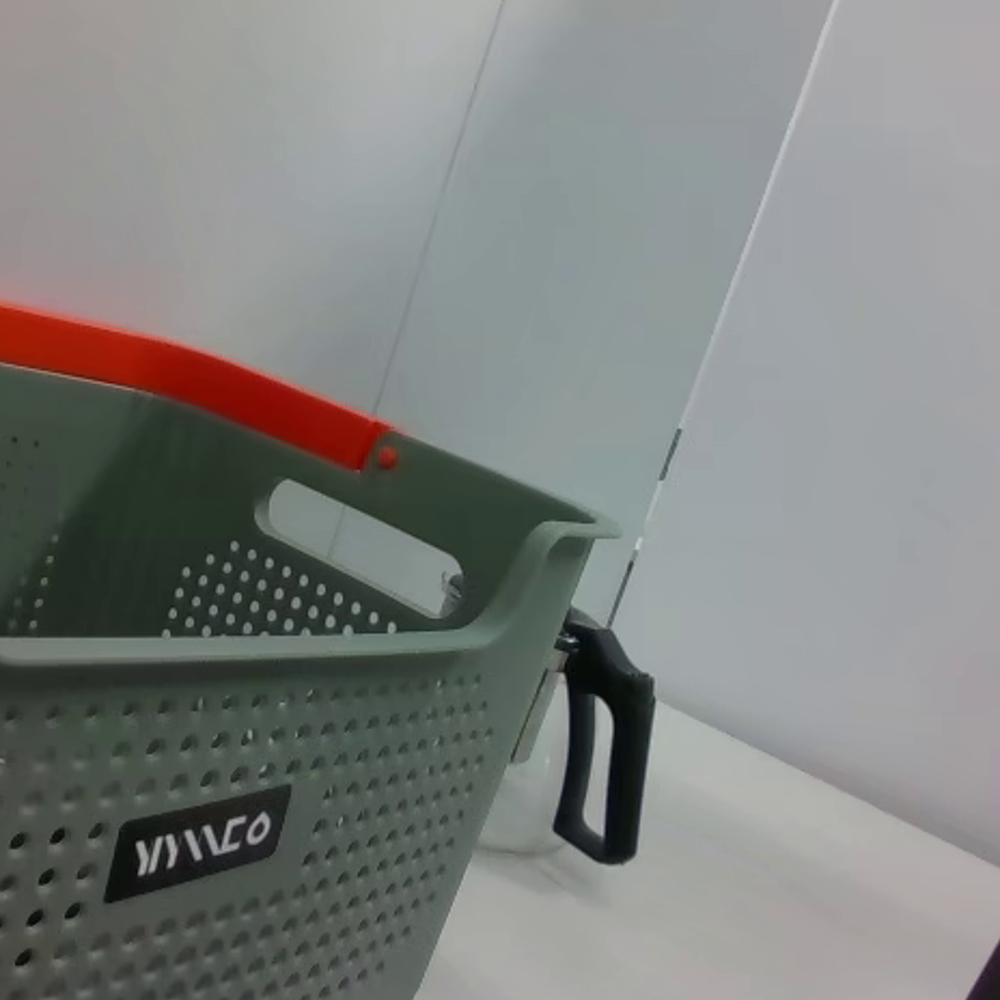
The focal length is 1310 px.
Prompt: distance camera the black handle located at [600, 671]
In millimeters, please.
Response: 619

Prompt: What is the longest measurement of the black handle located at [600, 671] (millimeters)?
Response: 108

